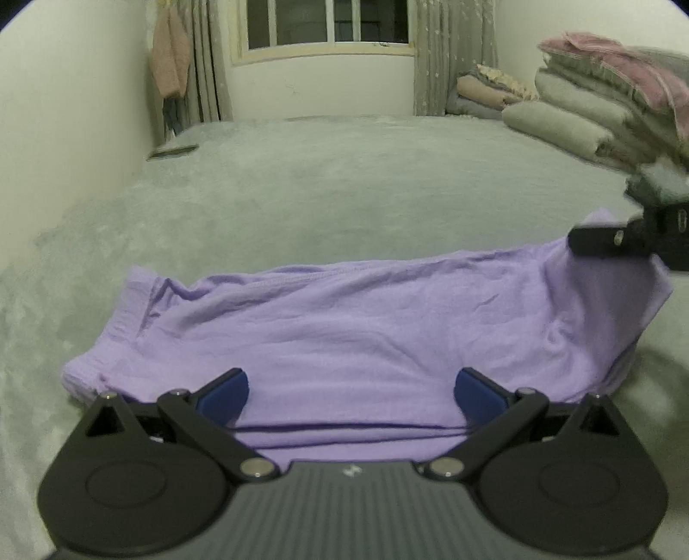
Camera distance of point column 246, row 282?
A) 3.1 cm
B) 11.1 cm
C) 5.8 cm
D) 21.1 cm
D

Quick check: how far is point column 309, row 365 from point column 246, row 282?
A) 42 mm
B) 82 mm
B

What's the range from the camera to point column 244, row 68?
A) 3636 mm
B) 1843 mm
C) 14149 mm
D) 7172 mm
B

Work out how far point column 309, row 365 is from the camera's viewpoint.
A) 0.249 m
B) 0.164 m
B

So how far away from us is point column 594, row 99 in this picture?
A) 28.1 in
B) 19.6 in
A

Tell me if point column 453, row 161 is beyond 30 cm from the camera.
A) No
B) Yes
B

